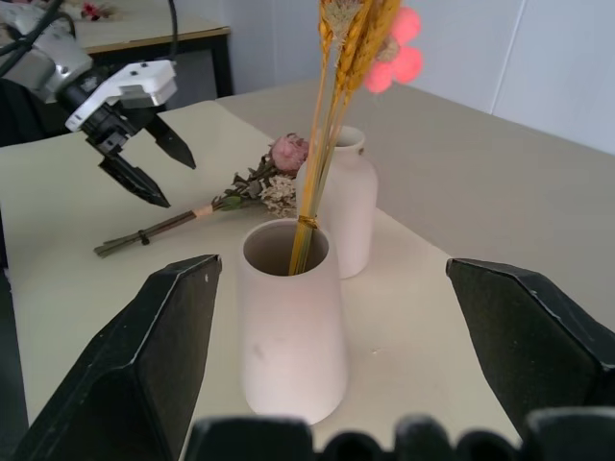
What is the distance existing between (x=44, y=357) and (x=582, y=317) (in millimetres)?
371

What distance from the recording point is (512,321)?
0.248 feet

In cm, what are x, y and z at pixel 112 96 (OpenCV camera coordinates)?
(-17.2, -12.1, 34.4)

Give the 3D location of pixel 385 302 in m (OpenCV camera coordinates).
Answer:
(0.078, 0.068, 0.357)

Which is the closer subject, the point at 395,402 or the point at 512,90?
the point at 395,402

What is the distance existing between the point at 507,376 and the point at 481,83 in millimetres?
782

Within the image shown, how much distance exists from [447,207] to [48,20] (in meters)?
0.45

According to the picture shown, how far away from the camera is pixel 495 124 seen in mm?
698

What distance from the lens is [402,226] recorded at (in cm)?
45.2

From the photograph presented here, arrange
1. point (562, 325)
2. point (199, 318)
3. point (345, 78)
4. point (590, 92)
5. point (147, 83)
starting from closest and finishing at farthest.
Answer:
1. point (562, 325)
2. point (199, 318)
3. point (345, 78)
4. point (147, 83)
5. point (590, 92)

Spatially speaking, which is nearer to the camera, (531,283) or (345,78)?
(531,283)

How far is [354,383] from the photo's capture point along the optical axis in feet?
0.94

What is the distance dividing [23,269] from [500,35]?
2.609 feet

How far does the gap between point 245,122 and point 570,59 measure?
1.789 ft

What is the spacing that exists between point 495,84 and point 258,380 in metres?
0.71

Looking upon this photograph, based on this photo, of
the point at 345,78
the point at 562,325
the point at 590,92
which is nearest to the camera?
the point at 562,325

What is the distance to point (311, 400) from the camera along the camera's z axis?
9.80 inches

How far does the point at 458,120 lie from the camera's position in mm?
712

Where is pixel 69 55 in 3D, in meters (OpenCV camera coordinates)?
(-0.209, -0.157, 0.340)

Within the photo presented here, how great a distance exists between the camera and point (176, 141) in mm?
421

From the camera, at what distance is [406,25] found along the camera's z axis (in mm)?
212

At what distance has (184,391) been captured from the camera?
0.243 ft

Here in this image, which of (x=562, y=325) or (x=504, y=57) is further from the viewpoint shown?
(x=504, y=57)
